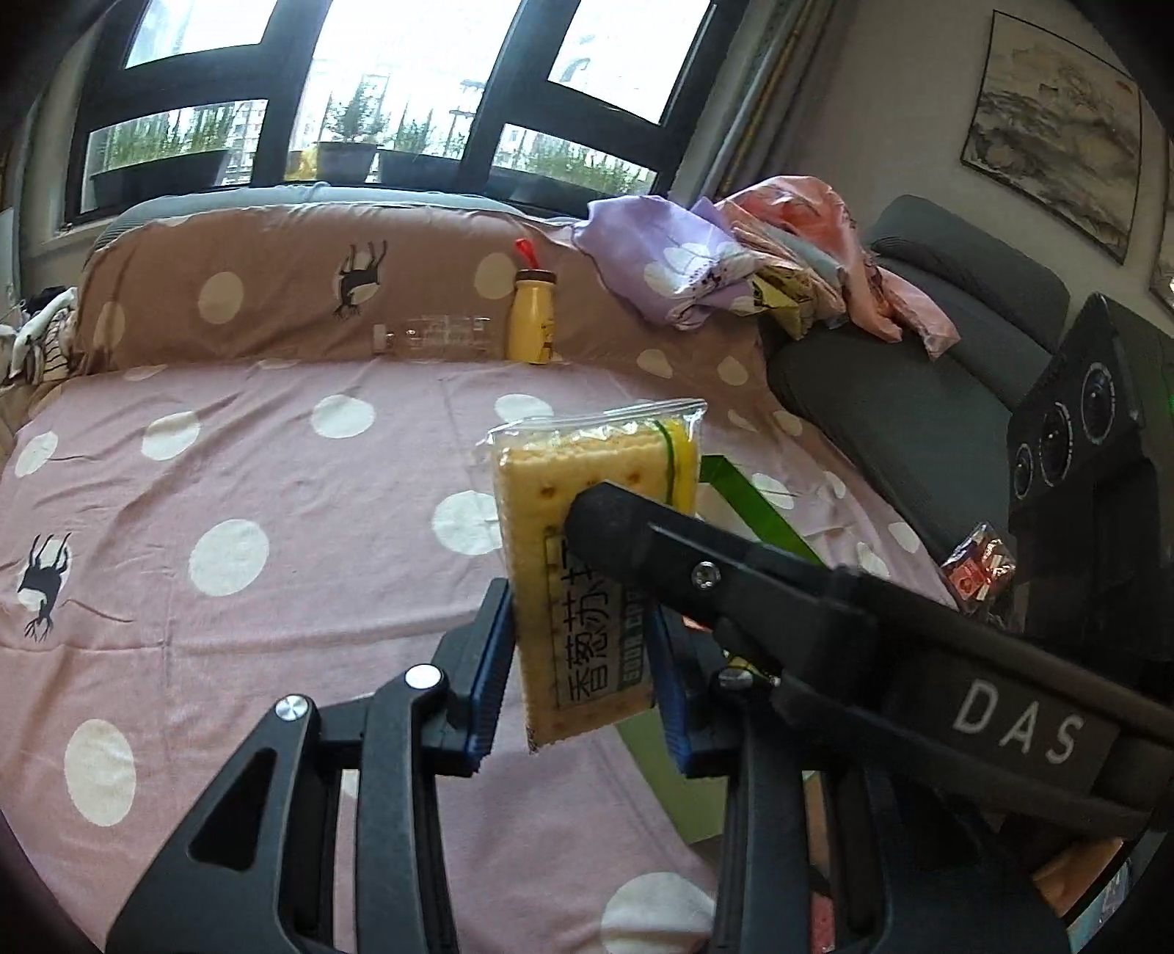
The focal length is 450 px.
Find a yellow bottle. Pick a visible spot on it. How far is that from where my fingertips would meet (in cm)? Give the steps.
Where the fingertips would meet: pixel (587, 597), depth ≈ 13.1 cm
Yellow bottle: pixel (532, 316), depth ≈ 62.0 cm
Ahead = object depth − fingertip depth = 62.0 − 13.1 = 48.9 cm
Right of the fingertips ≈ -8.1 cm
Down from the fingertips ≈ -27.2 cm
Straight-line distance = √(ahead² + right² + down²) = √(48.9² + (-8.1)² + (-27.2)²) = 56.5 cm
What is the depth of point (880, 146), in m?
0.89
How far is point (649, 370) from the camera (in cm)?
75.9
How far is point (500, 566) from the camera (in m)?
0.34
